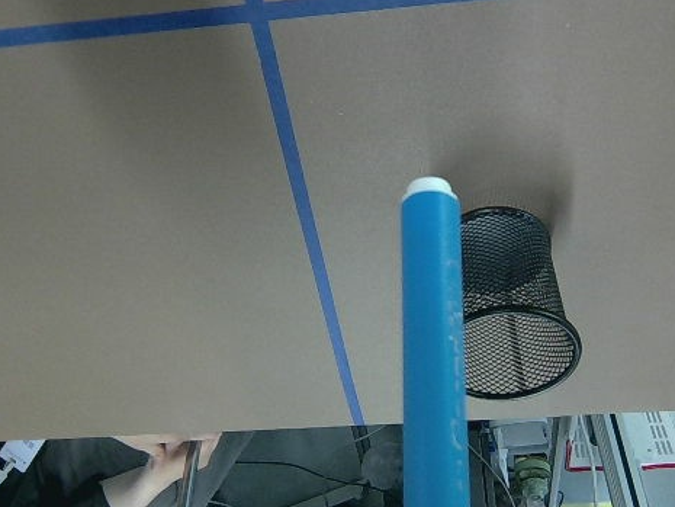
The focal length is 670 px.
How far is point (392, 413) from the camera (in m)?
0.630
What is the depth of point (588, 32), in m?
0.364
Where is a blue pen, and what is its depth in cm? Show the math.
Pixel: (436, 481)
Edge pixels: (403, 403), (463, 401)
Size in the image = sqrt((463 - 403)^2 + (403 - 401)^2) = 60 px
True size ≈ 1.3 cm
Distance from the camera = focal length * true size / size in the image = 670 * 1.3 / 60 = 14.5 cm
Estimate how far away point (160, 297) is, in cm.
52.3
